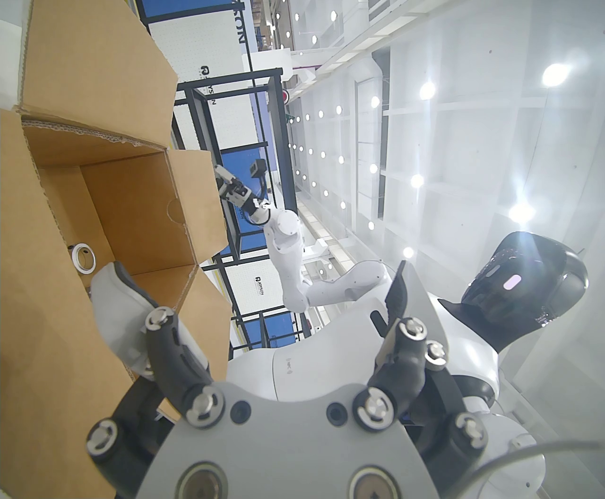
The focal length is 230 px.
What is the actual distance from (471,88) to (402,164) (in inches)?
77.04

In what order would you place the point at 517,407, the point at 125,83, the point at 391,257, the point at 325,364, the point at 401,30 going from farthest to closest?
the point at 391,257 > the point at 401,30 > the point at 517,407 > the point at 325,364 > the point at 125,83

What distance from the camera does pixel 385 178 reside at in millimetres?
6066

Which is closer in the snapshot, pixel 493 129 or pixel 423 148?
pixel 493 129

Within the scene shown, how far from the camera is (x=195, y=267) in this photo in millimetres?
464

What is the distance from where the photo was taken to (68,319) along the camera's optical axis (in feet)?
0.430

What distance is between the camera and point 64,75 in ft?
0.457

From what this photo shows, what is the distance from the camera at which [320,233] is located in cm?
817.1

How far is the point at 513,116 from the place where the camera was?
3.354m

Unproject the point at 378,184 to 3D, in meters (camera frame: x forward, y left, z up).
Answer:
(6.353, -2.537, 1.956)

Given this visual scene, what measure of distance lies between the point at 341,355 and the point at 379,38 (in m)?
7.052

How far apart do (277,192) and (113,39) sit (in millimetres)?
3144

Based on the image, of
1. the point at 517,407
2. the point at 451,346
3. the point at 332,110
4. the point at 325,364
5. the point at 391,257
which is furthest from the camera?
the point at 332,110

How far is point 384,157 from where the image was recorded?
6096 mm

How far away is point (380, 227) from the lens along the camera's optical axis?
6.565 metres

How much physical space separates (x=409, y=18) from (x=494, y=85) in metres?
2.047

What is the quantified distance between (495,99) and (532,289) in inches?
199.50

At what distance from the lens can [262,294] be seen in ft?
12.262

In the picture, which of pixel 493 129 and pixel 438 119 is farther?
pixel 438 119

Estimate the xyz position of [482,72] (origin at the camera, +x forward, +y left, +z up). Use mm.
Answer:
(3526, -3328, 3121)

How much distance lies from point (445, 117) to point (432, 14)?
1.876 metres

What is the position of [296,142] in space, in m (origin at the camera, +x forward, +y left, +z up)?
(8.581, -0.294, 4.250)
